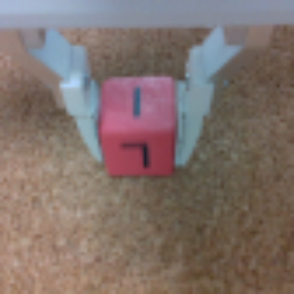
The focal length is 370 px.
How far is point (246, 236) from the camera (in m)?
0.17
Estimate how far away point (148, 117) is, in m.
0.17
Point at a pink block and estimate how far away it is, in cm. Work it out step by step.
Pixel: (138, 120)
Edges: (136, 78), (136, 173)
Size in pixels = 173 - 78 = 95 px
Real size ≈ 4.6 cm
Depth = focal length * real size / size in pixels = 370 * 4.6 / 95 = 17.9 cm
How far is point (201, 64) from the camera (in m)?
0.15
